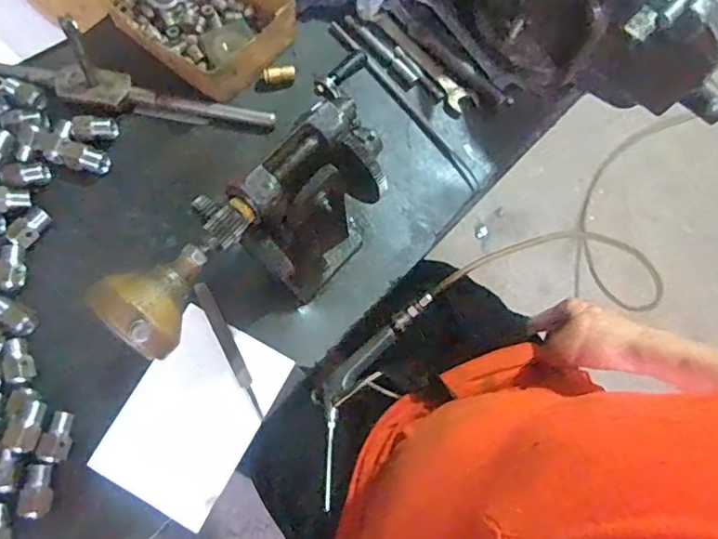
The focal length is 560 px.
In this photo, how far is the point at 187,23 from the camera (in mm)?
585

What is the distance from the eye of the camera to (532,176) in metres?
1.270

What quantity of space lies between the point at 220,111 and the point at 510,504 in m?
0.456

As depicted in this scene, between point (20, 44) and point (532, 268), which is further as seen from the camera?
point (532, 268)

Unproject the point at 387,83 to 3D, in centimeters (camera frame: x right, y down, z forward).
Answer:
(3.0, -19.8, 59.6)

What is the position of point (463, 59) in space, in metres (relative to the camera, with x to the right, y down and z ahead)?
(0.112, -0.227, 0.609)

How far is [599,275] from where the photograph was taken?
3.776 feet

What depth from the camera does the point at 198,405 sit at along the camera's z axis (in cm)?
48.4

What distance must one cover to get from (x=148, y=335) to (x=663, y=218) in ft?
4.246

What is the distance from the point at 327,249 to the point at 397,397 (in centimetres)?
18.2

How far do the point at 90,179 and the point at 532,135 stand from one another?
17.93 inches

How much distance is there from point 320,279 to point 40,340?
255mm

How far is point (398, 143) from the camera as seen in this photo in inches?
22.69

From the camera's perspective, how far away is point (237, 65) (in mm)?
551

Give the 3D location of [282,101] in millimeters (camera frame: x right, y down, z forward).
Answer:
(-79, -174, 575)

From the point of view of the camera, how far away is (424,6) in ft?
2.060

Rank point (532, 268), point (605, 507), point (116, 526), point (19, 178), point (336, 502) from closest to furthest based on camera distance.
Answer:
point (605, 507), point (116, 526), point (19, 178), point (336, 502), point (532, 268)

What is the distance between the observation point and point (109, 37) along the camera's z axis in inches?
22.63

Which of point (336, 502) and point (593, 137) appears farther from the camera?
point (593, 137)

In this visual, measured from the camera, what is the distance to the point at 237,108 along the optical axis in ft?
1.866

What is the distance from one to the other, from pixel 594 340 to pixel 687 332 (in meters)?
0.918

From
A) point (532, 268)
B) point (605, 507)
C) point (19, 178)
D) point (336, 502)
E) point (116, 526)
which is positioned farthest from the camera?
point (532, 268)

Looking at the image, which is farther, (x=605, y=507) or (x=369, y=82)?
(x=369, y=82)
